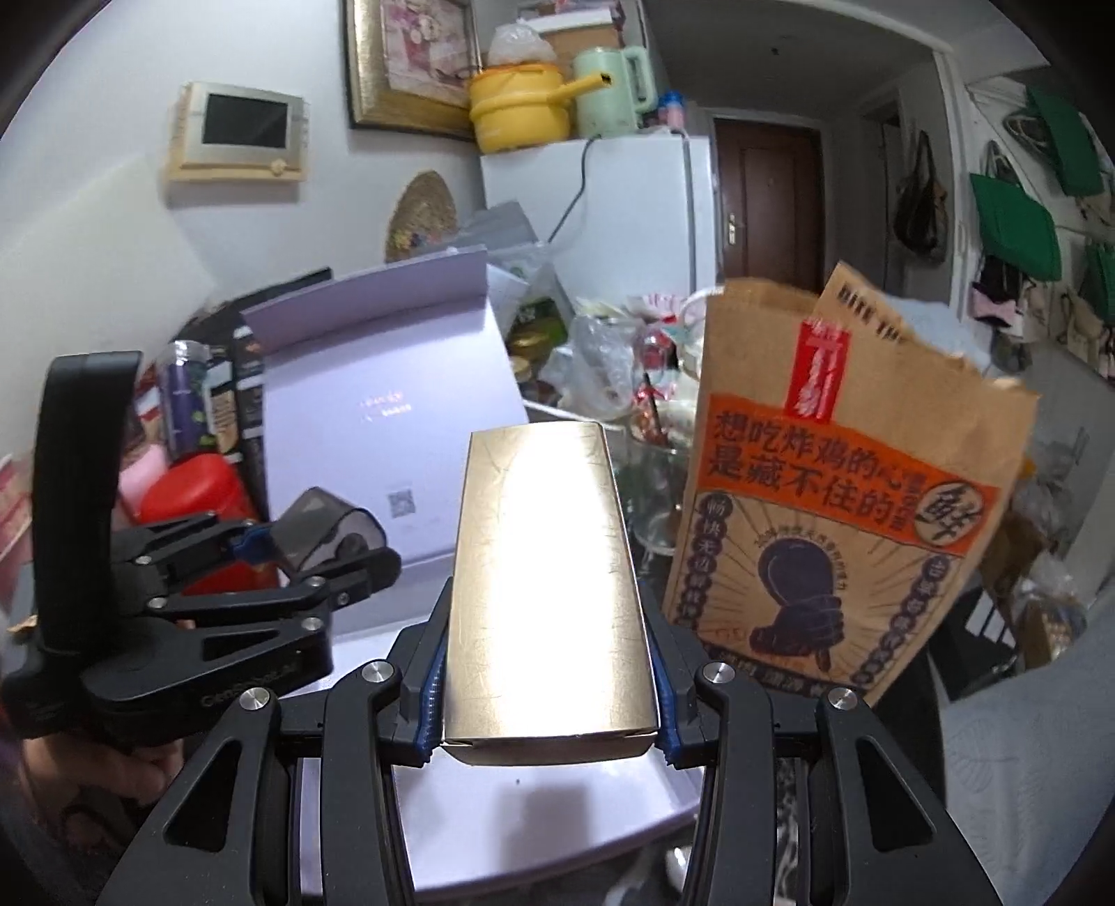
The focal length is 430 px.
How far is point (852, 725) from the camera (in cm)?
5.4
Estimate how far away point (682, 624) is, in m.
0.229
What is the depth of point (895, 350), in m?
0.108
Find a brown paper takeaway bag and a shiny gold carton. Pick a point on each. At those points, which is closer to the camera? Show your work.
Brown paper takeaway bag: at (836, 488), depth ≈ 14.5 cm
Shiny gold carton: at (544, 578), depth ≈ 10.0 cm
Compare the depths: 10.0 < 14.5
Closer: shiny gold carton
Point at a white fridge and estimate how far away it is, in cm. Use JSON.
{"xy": [627, 203], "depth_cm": 75.3}
